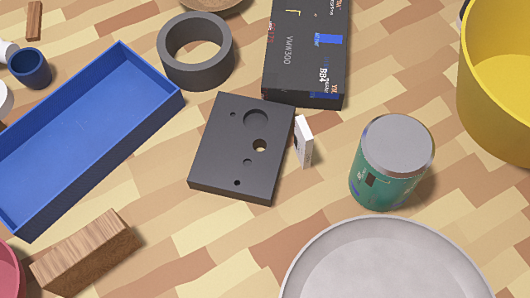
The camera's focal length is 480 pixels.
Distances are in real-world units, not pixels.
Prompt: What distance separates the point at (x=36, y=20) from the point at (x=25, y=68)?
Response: approximately 91 millimetres

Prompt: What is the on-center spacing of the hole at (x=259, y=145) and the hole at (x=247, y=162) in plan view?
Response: approximately 27 millimetres

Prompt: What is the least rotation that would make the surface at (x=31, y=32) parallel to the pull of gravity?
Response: approximately 90°

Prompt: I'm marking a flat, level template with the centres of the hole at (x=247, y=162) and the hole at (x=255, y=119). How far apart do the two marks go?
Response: approximately 59 millimetres

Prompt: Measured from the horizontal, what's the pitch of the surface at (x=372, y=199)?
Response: approximately 90°

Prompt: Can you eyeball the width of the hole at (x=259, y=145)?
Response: approximately 17 millimetres

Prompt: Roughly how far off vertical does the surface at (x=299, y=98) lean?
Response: approximately 0°

